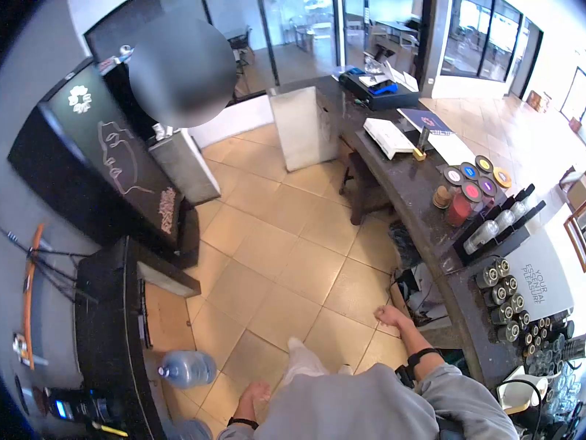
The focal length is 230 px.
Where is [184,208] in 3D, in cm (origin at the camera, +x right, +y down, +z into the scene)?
(-93.4, -10.3, 179.5)

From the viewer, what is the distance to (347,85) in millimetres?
1276

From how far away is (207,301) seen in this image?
1.63 meters

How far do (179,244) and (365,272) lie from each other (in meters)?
1.41

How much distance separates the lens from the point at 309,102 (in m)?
1.53

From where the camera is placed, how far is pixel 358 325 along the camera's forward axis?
1.40m

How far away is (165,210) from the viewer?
4.708 feet

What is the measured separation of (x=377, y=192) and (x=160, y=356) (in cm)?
189.1

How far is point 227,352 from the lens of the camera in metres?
1.40

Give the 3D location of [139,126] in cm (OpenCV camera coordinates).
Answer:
(-122.3, -72.9, 136.8)

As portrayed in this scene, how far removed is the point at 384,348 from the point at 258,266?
1115 mm

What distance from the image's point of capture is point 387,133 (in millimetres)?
951

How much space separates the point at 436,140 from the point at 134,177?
1.67 m

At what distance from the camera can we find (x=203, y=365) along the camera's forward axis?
3.924ft

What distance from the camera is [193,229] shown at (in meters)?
1.86

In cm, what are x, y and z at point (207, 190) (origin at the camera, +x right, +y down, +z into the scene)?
(-80.6, -27.4, 200.0)
